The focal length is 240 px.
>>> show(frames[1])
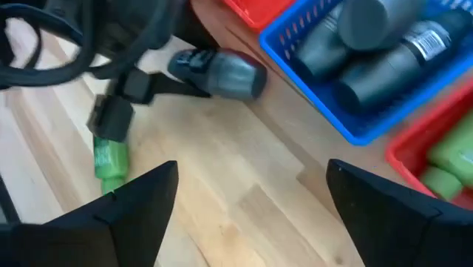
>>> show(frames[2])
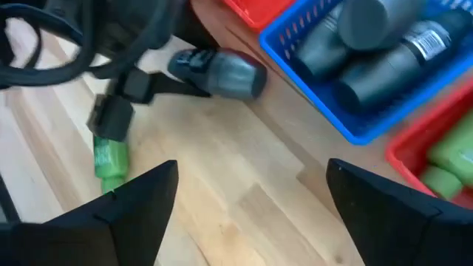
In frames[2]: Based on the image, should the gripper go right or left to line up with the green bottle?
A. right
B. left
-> B. left
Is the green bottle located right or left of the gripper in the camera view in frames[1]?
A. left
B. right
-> A. left
